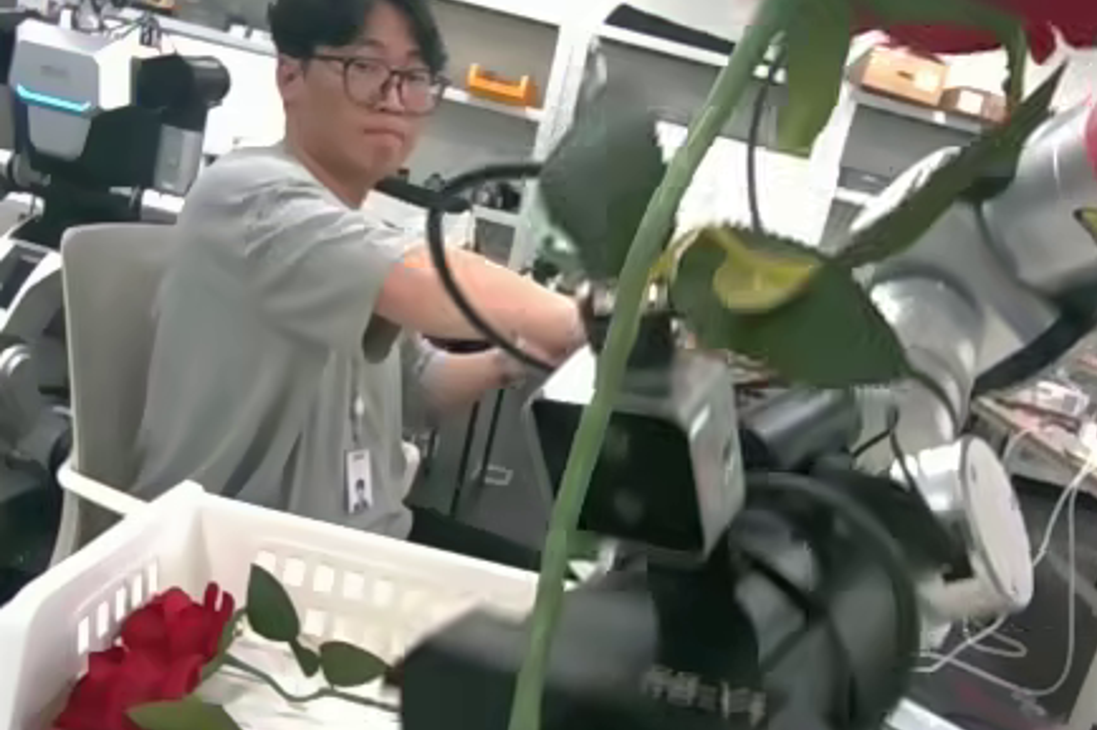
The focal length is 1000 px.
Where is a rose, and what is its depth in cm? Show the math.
Pixel: (170, 645)
Edges: (117, 645), (178, 698)
Size in pixels = sqrt((178 - 117)^2 + (698 - 645)^2) = 81 px
Actual size ≈ 5.3 cm
Depth = focal length * actual size / size in pixels = 1000 * 5.3 / 81 = 65.4 cm
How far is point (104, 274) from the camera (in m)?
1.239
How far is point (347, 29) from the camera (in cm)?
101.1
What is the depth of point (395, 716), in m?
0.759
